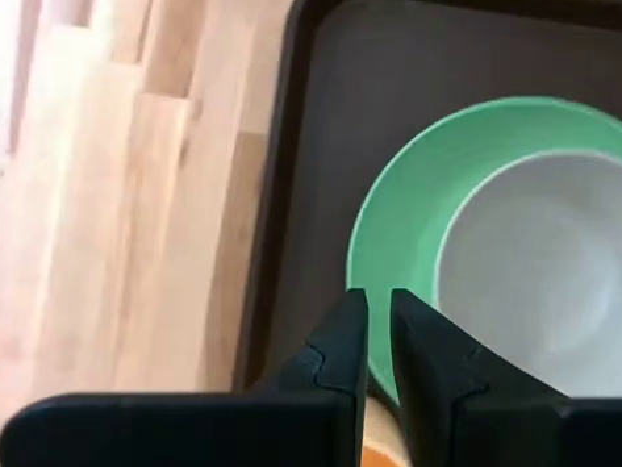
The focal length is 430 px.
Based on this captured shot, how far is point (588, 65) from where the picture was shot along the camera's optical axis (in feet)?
1.070

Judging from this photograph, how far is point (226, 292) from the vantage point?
13.96 inches

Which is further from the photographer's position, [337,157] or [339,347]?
[337,157]

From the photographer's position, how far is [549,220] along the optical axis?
31.6 cm

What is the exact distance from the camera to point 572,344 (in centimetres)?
30.7

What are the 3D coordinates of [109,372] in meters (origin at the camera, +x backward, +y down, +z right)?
(-0.363, 0.116, -0.166)

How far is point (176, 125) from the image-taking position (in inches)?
14.17

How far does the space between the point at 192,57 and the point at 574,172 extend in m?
0.306

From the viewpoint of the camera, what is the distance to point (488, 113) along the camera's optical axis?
295 mm

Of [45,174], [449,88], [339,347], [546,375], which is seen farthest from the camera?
[45,174]

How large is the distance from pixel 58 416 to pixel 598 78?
40.9 cm

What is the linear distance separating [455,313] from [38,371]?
13.53 inches

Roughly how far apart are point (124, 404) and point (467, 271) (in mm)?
319

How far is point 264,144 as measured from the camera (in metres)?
0.353

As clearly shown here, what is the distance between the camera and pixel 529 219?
0.319 m

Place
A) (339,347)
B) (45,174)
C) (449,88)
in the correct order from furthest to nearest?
(45,174) → (449,88) → (339,347)

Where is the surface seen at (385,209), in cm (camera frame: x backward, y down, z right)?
(-31.4, -1.8, 5.6)

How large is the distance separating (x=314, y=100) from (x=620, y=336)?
0.292m

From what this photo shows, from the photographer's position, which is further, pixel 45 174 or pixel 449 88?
pixel 45 174

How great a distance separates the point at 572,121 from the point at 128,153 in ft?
1.137

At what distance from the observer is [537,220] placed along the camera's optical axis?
0.318 metres

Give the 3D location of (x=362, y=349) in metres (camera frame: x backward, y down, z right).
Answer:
(-0.082, 0.022, 0.010)

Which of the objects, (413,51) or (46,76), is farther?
(46,76)
